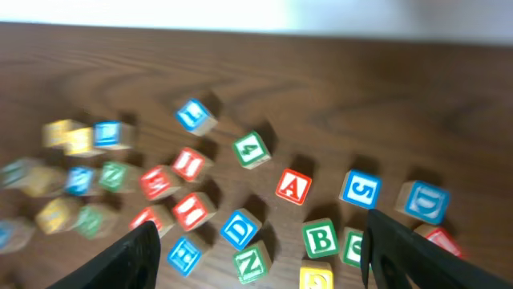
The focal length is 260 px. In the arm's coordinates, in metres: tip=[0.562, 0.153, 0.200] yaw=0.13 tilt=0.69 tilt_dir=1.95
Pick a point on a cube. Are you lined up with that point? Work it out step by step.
Cube: pixel (422, 200)
Spot straight below the gripper: (291, 217)
Error right in the image ≈ 0.123 m
Error up in the image ≈ 0.018 m
Image right, in the arm's axes = (cos(yaw), sin(yaw)) = (cos(0.13), sin(0.13)) = (0.992, 0.130)
Image up, in the arm's axes = (-sin(yaw), cos(yaw)) = (-0.130, 0.992)
Move = error right × image right + error up × image up = 0.123 × (0.992, 0.130) + 0.018 × (-0.130, 0.992) = (0.120, 0.034) m
New position = tip + move = (0.562, 0.153) + (0.120, 0.034) = (0.682, 0.187) m
Length of the move = √(0.120² + 0.034²) = 0.125 m
Lined up (within 0.02 m)? 0.125 ≥ 0.02, so no
